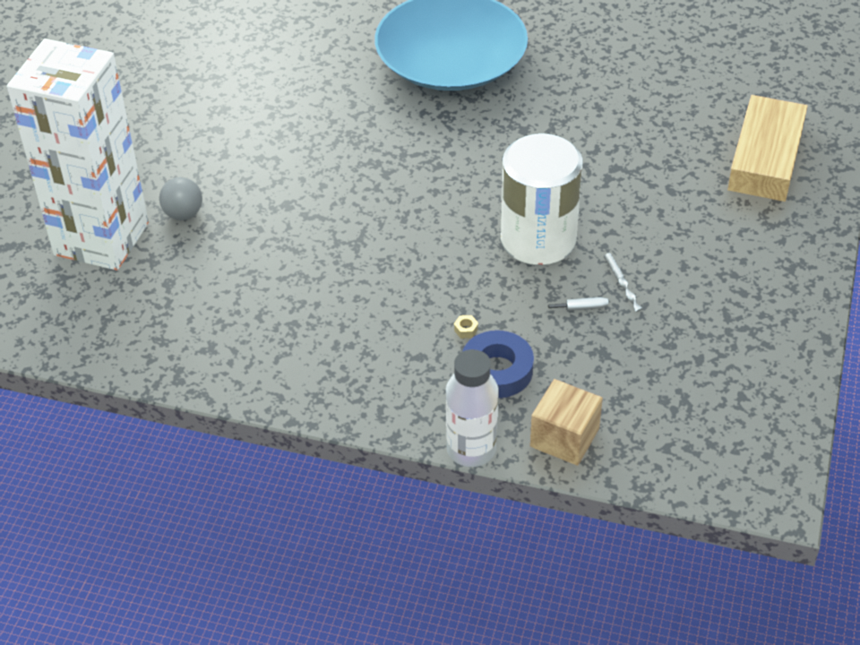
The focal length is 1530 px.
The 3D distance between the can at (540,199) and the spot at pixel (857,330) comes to 1.20 m.
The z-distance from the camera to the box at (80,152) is 1.38 m.
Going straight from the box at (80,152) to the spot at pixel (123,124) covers 0.06 m.
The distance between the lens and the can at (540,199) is 1.42 m.
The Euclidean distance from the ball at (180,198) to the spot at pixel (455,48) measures 0.39 m.
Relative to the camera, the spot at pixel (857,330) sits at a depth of 2.46 m.
